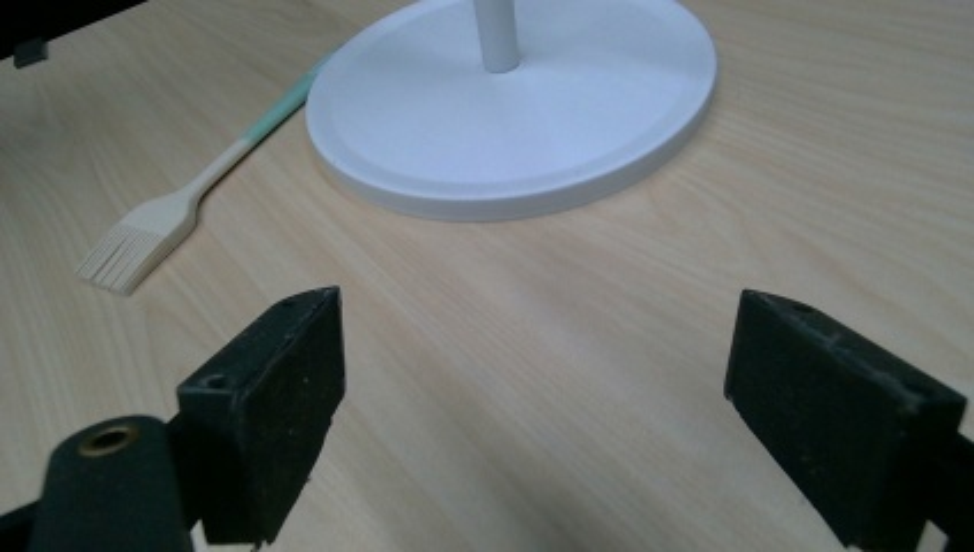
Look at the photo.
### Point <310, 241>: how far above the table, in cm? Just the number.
0.0

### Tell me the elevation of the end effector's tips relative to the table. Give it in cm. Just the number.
5.3

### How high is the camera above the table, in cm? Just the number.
14.5

